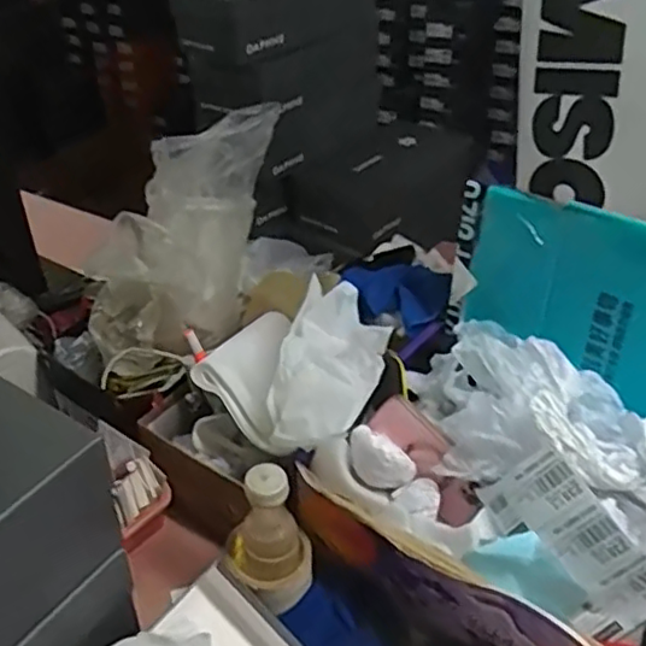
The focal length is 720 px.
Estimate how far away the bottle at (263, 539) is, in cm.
69.3
